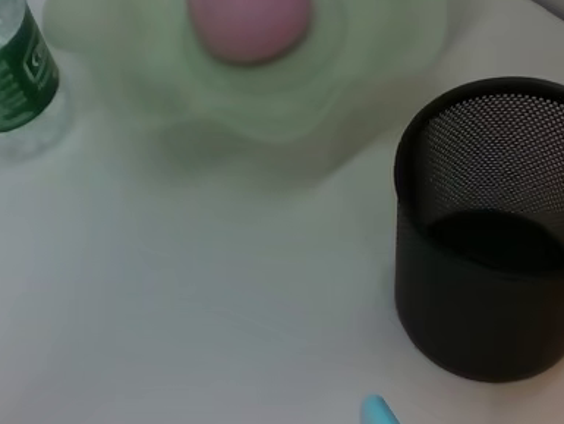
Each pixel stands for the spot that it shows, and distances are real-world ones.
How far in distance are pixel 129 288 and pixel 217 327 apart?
0.05m

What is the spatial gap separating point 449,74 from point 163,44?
0.507 ft

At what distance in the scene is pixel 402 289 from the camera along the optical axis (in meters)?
0.37

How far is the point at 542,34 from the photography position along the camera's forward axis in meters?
0.47

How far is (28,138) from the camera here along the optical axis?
1.480 ft

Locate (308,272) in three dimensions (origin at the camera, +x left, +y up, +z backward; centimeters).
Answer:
(-1.2, -2.8, -41.7)

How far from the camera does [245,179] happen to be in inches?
17.56

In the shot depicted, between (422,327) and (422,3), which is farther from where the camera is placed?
(422,3)

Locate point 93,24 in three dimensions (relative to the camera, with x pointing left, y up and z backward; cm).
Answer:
(9.7, 9.6, -44.7)

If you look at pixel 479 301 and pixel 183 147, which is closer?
pixel 479 301

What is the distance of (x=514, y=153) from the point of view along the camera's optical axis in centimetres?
36.9

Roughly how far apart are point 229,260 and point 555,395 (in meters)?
0.15

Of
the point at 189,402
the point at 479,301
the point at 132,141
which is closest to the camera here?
the point at 479,301

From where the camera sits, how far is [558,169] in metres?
0.36

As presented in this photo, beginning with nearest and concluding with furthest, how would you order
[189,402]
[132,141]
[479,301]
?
[479,301], [189,402], [132,141]

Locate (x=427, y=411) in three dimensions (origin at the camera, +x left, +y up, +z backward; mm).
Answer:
(-60, -83, -381)

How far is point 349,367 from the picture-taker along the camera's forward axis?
1.289 ft

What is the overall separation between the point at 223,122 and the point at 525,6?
0.19m

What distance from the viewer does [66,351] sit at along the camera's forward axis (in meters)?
0.41

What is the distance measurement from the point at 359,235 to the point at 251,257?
0.05 metres

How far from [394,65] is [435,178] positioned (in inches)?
2.98

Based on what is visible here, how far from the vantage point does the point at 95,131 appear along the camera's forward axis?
1.546 feet

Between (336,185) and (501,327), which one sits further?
(336,185)
